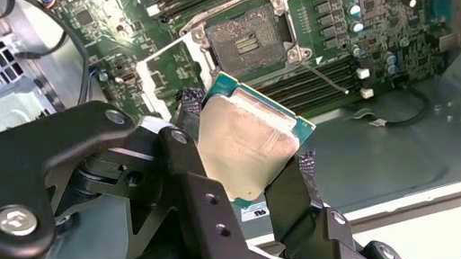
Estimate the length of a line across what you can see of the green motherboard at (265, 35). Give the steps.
Real span: about 30.8 cm
Edge pixels: (80, 35), (448, 35)
Span in the image = 448 - 80 = 368 px
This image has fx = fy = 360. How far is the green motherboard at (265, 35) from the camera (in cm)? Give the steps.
Depth = focal length * real span / span in the image = 360 * 30.8 / 368 = 30.1 cm
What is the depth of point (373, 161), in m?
0.272
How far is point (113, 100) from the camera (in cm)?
34.7
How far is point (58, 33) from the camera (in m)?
0.325
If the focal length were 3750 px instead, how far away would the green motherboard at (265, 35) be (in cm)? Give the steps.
Depth = focal length * real span / span in the image = 3750 * 30.8 / 368 = 313.9 cm
